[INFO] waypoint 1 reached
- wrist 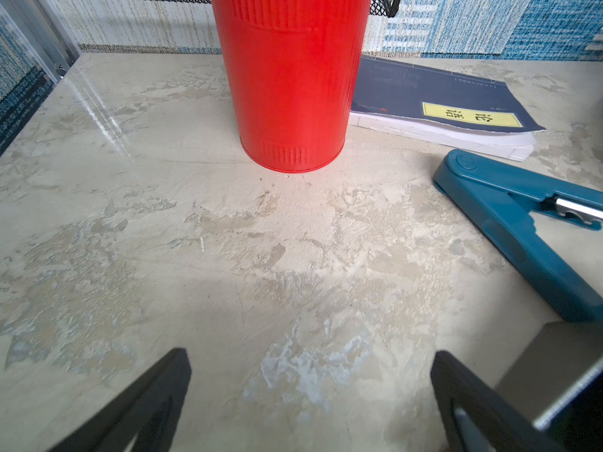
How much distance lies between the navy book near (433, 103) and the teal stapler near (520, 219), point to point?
Between the navy book near (433, 103) and the teal stapler near (520, 219), the distance is 13.8 cm.
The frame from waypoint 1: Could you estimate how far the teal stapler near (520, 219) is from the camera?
The distance from the camera to the teal stapler near (520, 219) comes out to 17.8 cm.
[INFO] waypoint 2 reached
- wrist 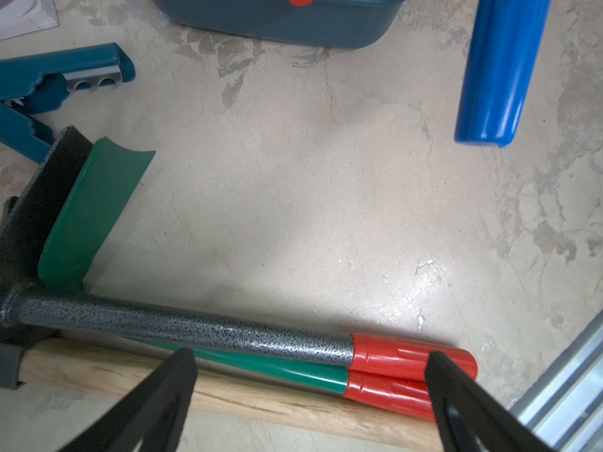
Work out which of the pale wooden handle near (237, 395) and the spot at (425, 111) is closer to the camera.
Between the pale wooden handle near (237, 395) and the spot at (425, 111), the one closer to the camera is the pale wooden handle near (237, 395).
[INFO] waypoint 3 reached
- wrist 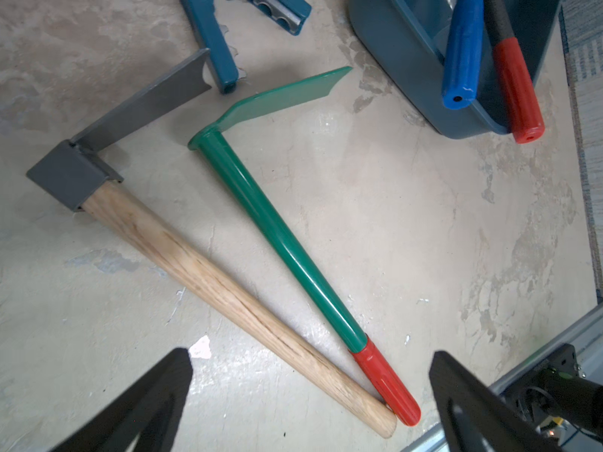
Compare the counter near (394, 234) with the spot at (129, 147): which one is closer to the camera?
Weighing the counter near (394, 234) against the spot at (129, 147) for camera distance, the nearer is the spot at (129, 147).
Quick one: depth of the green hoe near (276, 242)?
The distance between the lens and the green hoe near (276, 242) is 21.6 cm.
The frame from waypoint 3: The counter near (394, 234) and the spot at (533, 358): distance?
Going straight from the counter near (394, 234) to the spot at (533, 358) covers 34.5 cm.
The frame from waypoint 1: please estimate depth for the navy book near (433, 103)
The navy book near (433, 103) lies at roughly 25.1 cm from the camera.
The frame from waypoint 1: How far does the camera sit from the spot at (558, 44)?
The spot at (558, 44) is at a depth of 37.0 cm.
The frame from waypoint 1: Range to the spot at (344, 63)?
From the lens, the spot at (344, 63) is about 15.8 cm away.
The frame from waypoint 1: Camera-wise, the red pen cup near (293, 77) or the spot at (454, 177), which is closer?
Of the red pen cup near (293, 77) and the spot at (454, 177), the shallower in depth is the red pen cup near (293, 77).
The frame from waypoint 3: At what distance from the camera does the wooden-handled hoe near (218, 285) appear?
The wooden-handled hoe near (218, 285) lies at roughly 19.4 cm from the camera.
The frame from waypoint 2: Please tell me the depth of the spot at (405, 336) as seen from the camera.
The depth of the spot at (405, 336) is 22.7 cm.
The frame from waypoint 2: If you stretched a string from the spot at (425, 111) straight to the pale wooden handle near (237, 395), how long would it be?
The spot at (425, 111) and the pale wooden handle near (237, 395) sit about 29.0 cm from each other.
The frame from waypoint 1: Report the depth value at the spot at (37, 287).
Relative to the camera, the spot at (37, 287) sits at a depth of 16.6 cm.
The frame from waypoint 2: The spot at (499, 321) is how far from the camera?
Seen from the camera, the spot at (499, 321) lies at a depth of 23.0 cm.
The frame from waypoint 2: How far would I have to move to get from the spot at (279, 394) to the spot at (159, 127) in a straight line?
The direct distance between the spot at (279, 394) and the spot at (159, 127) works out to 23.6 cm.
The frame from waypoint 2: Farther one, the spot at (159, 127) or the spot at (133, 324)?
When the spot at (159, 127) and the spot at (133, 324) are compared by camera distance, the farther is the spot at (159, 127).
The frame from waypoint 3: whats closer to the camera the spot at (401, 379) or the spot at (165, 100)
Comparing the spot at (401, 379) and the spot at (165, 100), the smaller distance from the camera belongs to the spot at (165, 100).
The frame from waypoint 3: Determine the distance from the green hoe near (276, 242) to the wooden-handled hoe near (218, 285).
The 3D distance between the green hoe near (276, 242) and the wooden-handled hoe near (218, 285) comes to 5.4 cm.
